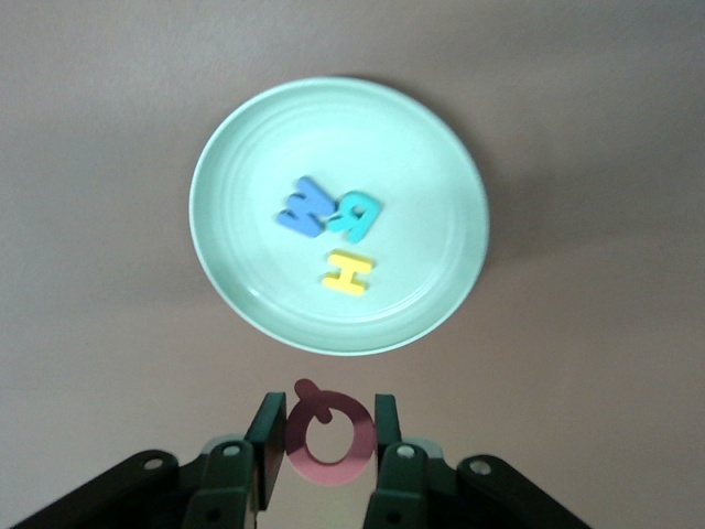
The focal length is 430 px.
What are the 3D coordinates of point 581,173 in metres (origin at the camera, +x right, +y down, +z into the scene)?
(0.146, -0.062, 0.275)

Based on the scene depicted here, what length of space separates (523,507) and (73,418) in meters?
0.501

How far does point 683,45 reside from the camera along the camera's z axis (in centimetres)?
23.7

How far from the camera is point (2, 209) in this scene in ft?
1.093

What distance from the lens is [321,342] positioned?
337mm

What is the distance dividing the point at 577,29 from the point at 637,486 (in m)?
0.416

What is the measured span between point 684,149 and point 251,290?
306 mm

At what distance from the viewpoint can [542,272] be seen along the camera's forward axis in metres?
0.312

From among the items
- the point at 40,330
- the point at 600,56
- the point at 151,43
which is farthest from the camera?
the point at 40,330

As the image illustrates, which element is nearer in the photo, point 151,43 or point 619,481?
point 151,43

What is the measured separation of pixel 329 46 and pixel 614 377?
0.335 meters

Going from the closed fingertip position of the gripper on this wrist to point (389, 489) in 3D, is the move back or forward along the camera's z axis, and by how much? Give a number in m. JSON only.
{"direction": "back", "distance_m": 0.068}

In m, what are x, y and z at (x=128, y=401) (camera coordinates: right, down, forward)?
(-0.230, 0.134, 0.428)

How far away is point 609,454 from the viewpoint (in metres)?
0.396

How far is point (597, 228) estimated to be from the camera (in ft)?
0.958

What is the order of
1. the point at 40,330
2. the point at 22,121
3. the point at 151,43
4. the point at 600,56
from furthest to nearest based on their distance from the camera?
1. the point at 40,330
2. the point at 22,121
3. the point at 151,43
4. the point at 600,56

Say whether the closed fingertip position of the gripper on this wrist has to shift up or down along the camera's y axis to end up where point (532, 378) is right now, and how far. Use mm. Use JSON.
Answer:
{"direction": "down", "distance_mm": 30}

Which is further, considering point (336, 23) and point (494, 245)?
point (494, 245)

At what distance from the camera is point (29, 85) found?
28.4 cm

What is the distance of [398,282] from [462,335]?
0.074 m

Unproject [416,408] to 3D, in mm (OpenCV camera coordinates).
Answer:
(56, 128, 391)

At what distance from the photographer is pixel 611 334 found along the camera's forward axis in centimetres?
33.2

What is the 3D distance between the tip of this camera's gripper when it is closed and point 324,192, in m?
0.172

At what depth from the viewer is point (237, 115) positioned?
25.5 cm

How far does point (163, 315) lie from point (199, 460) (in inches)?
10.94

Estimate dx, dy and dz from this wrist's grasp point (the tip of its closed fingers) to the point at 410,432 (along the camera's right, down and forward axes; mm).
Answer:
(62, 94, 243)

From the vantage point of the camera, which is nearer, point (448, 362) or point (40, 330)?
point (448, 362)
